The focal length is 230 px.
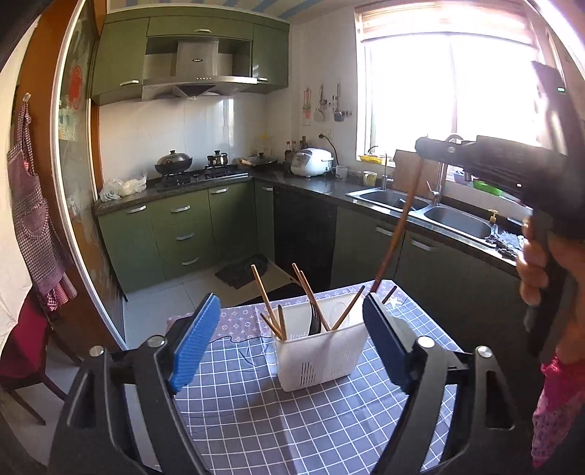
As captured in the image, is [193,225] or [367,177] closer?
[367,177]

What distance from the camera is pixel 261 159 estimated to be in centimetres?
192.8

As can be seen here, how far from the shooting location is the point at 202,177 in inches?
66.86

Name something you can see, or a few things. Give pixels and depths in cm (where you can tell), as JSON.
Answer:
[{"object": "checked tablecloth", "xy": [292, 420], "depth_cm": 27.2}, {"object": "white utensil holder", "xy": [322, 350], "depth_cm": 27.9}, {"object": "red chair", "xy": [18, 350]}, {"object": "double sink", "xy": [420, 208]}, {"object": "chopstick", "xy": [402, 223]}]

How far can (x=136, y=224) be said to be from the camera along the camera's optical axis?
4.368 ft

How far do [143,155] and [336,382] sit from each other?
2123mm

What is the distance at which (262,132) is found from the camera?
88.42 inches

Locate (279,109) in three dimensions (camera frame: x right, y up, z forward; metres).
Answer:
(-0.114, 1.329, 2.036)

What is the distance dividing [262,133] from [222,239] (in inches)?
49.80

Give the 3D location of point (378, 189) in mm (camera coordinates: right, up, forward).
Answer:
(570, 322, 1350)

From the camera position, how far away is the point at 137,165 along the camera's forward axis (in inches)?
62.22

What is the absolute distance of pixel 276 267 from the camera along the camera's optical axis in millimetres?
1984

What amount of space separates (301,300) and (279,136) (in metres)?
1.966

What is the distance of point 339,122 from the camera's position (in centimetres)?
162.6

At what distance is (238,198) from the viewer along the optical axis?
1.775 metres

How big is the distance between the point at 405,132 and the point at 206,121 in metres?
1.752

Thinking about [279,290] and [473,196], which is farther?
[279,290]

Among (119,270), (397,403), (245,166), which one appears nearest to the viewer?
(397,403)
